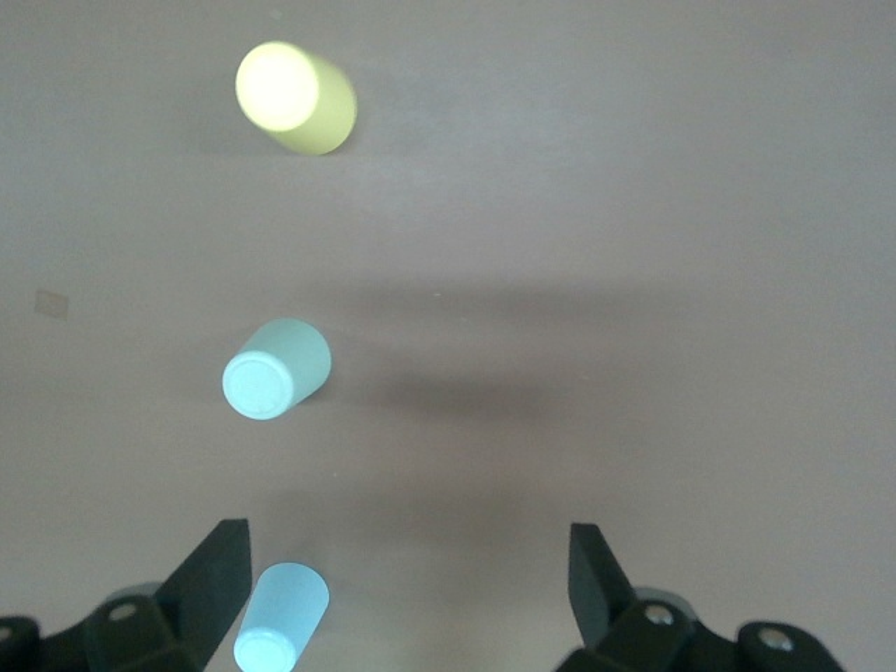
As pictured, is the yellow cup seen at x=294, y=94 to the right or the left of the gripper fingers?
Left.
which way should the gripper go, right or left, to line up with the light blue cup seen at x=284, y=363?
Left.
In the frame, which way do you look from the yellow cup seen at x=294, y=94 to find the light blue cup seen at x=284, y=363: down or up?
Down.
